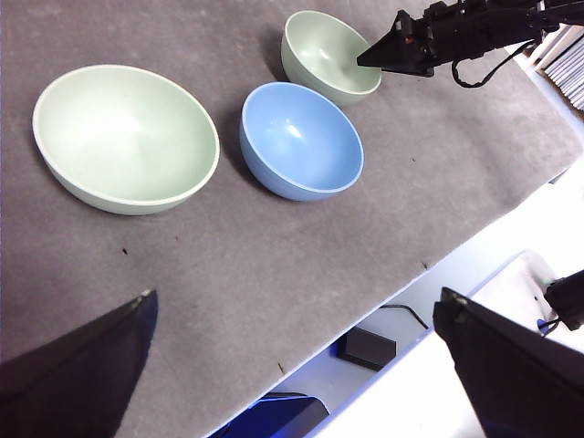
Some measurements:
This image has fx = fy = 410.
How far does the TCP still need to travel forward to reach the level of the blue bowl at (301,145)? I'd say 0.366 metres.
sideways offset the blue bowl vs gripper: 0.003 metres right, more or less.
